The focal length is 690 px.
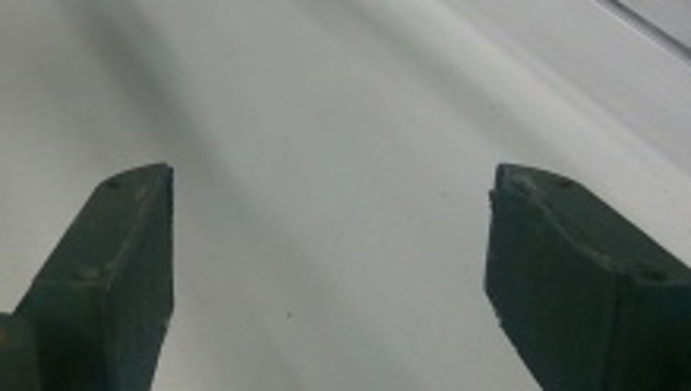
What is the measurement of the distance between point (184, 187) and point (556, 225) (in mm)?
132

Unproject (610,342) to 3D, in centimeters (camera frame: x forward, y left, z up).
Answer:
(7.6, -2.7, -1.5)

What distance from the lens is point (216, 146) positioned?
204mm

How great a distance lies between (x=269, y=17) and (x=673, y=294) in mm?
184

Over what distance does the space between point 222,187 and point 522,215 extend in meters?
0.119

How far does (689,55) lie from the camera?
0.729 ft

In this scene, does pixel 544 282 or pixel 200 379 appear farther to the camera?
pixel 200 379

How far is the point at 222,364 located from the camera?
16.9cm

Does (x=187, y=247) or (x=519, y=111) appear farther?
(x=519, y=111)

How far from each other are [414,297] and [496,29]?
0.326 feet

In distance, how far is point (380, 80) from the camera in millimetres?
217

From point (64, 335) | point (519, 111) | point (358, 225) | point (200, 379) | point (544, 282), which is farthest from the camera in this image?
point (519, 111)

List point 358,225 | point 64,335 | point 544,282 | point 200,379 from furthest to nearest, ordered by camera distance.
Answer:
point 358,225 → point 200,379 → point 544,282 → point 64,335

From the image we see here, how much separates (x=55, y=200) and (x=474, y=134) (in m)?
0.125

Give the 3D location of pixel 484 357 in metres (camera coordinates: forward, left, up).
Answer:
(0.171, -0.033, -0.039)

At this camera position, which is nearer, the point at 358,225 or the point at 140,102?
the point at 358,225

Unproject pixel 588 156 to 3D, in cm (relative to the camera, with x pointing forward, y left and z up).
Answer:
(20.2, -6.8, 1.1)

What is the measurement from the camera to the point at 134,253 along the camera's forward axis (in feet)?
0.249

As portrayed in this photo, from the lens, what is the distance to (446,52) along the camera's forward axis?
22.4 centimetres

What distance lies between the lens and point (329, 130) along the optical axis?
0.679 ft

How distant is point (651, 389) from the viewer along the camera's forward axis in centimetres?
7.6

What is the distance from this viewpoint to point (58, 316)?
0.067m
